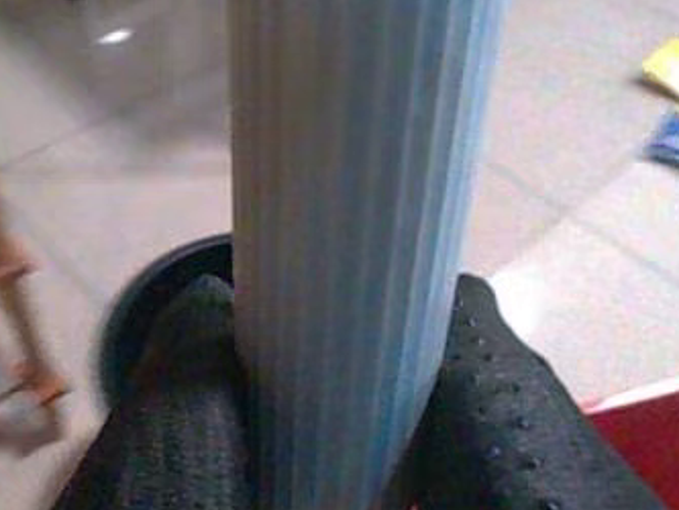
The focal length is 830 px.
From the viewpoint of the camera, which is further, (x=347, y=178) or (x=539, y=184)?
(x=539, y=184)

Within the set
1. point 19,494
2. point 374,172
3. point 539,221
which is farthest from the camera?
point 539,221

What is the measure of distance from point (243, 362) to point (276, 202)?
19 mm

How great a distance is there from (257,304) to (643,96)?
135.9 cm

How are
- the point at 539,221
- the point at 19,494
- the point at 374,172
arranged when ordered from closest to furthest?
1. the point at 374,172
2. the point at 19,494
3. the point at 539,221

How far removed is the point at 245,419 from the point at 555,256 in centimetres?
103.8

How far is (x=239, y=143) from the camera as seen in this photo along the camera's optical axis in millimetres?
69

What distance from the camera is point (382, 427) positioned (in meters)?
0.079

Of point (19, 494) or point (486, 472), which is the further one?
point (19, 494)

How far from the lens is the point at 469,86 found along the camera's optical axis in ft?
0.213

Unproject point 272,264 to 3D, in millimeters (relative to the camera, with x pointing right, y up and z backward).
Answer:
(-6, -1, -71)

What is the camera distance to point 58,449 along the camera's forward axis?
830 millimetres

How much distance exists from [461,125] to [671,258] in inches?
43.84

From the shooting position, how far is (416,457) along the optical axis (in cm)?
8.7

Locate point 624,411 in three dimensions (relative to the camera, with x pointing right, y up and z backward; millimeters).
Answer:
(195, -108, -594)

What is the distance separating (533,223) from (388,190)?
1081 mm

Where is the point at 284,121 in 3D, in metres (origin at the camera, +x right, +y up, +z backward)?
(-0.004, 0.010, -0.064)

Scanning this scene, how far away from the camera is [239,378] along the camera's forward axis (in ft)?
0.261

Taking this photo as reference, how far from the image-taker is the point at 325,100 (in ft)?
0.204

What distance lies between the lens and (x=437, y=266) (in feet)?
0.234

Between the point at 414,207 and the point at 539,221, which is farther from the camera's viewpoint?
the point at 539,221

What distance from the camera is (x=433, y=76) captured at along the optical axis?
0.062m
